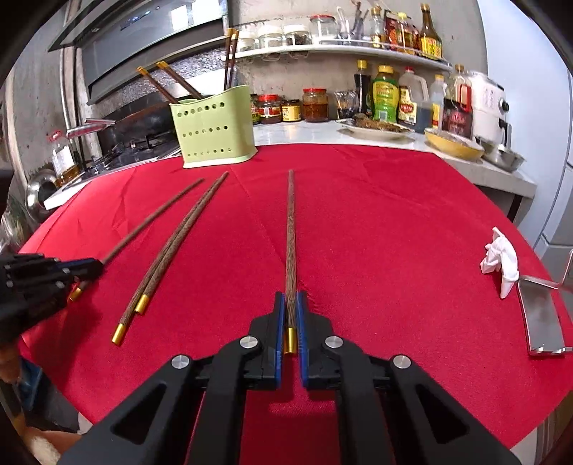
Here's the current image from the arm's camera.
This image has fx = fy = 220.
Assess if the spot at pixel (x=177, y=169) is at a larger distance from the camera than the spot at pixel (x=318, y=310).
yes

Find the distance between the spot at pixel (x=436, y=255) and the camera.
16 cm

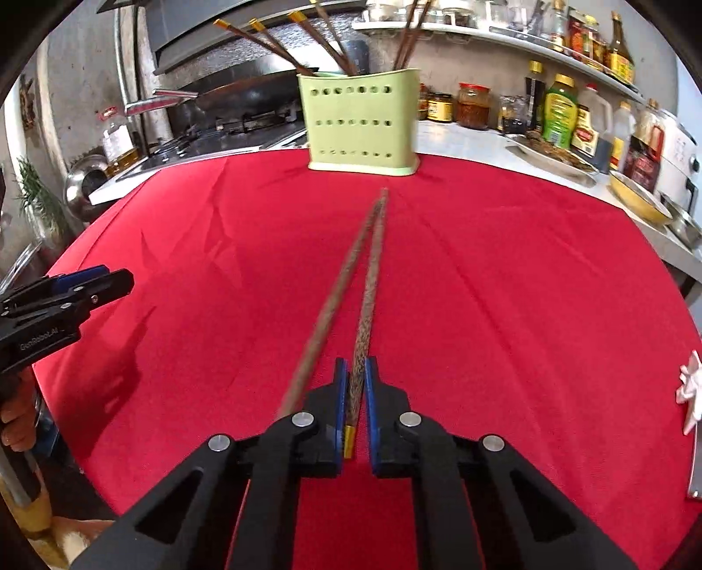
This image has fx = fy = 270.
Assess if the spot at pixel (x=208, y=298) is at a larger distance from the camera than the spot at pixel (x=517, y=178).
no

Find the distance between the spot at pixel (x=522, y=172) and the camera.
34 cm

